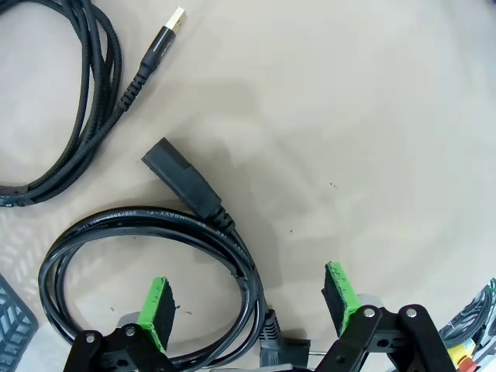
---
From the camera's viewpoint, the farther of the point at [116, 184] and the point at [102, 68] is the point at [116, 184].
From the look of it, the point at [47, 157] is 0.14 meters from the camera.
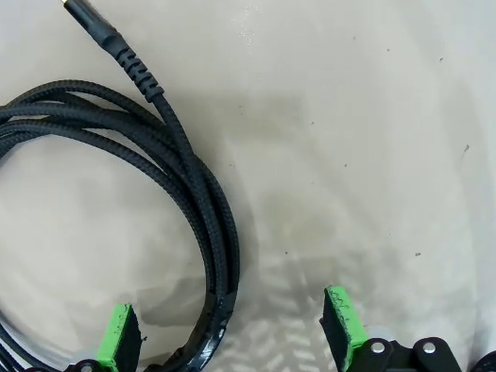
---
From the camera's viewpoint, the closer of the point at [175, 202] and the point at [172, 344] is the point at [175, 202].
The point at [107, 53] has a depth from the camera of 0.11 meters.
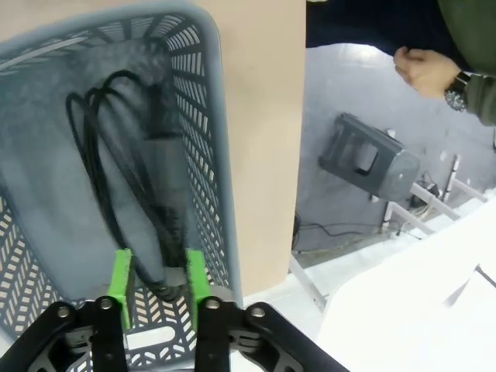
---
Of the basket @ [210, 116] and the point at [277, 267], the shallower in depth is the basket @ [210, 116].
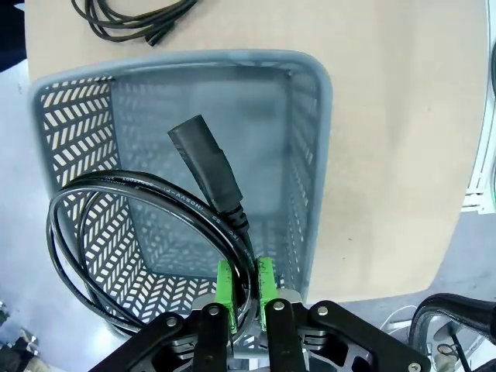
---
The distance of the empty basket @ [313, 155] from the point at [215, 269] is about 0.26 meters.
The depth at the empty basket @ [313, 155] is 0.18 meters.
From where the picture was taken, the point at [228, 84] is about 0.27 meters away.
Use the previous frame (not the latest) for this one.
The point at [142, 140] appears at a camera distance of 0.26 meters.
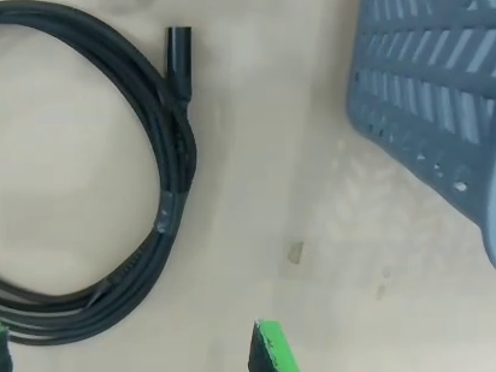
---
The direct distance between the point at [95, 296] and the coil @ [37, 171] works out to 0.07 meters.
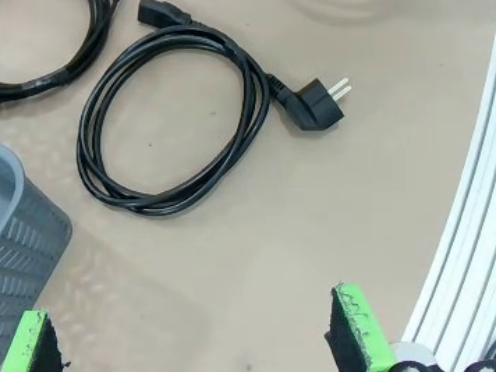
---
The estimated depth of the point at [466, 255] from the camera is 0.53 meters.
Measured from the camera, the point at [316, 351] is 0.36 meters away.
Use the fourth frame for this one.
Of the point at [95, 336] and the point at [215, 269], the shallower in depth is the point at [215, 269].
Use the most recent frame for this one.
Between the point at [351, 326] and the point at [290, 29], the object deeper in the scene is the point at [290, 29].
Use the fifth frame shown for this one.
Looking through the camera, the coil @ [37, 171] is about 0.20 meters away.
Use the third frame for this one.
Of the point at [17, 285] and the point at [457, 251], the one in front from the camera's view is the point at [17, 285].
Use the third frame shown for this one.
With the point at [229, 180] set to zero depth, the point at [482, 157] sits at 1.80 meters.
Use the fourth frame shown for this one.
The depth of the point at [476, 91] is 0.25 meters.
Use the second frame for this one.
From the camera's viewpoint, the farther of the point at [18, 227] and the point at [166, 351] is the point at [166, 351].
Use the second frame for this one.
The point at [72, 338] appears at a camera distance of 0.15 meters.
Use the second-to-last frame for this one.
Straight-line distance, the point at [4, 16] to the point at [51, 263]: 0.13 meters.
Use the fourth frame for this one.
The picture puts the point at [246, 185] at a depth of 0.32 meters.
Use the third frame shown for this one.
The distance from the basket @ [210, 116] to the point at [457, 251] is 1.05 meters.
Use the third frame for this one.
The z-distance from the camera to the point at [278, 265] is 0.41 meters.
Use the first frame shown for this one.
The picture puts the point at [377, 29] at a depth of 0.13 meters.
